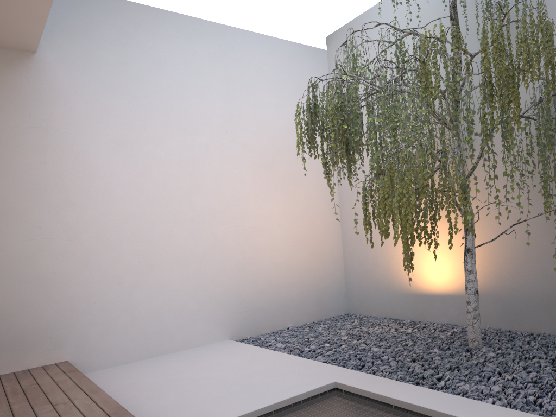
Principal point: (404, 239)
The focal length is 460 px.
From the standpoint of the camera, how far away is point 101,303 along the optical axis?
3837mm

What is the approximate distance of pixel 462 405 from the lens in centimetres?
232

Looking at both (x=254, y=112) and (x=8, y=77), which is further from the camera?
(x=254, y=112)

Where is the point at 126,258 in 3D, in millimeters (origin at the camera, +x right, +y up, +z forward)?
(-2441, -169, 3980)

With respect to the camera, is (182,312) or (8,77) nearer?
(8,77)

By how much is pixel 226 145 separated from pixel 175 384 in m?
2.46

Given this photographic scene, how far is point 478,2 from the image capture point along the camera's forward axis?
11.8ft

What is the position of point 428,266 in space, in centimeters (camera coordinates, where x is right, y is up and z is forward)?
(23, -27, 458)

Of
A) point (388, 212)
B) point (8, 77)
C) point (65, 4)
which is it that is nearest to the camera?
point (388, 212)

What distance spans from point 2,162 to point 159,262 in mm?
1342

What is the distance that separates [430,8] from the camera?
4338mm

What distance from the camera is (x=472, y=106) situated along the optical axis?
4.07 m

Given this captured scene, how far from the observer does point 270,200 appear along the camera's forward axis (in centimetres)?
495

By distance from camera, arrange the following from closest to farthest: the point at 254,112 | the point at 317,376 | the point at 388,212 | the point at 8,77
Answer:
the point at 388,212
the point at 317,376
the point at 8,77
the point at 254,112

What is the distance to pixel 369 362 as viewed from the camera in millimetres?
3328

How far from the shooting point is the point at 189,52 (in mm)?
4424

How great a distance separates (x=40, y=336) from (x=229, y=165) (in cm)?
212

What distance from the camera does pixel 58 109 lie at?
369cm

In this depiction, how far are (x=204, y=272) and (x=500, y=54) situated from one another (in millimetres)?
3413

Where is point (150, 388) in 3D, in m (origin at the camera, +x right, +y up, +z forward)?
(-1.74, -1.03, 3.15)

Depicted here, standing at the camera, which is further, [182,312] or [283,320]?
[283,320]

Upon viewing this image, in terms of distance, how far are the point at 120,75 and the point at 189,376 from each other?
8.88ft

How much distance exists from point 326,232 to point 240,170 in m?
1.22
